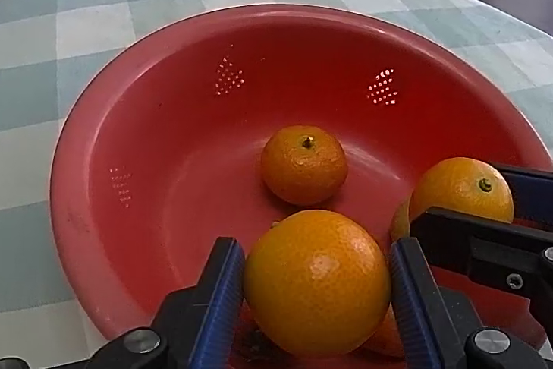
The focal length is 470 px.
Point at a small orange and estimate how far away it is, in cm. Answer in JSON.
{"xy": [304, 165], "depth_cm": 19.8}
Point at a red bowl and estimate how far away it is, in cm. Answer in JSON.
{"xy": [149, 178], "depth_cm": 18.8}
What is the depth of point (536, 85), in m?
0.324
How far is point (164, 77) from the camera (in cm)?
19.3
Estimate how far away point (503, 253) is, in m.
0.118
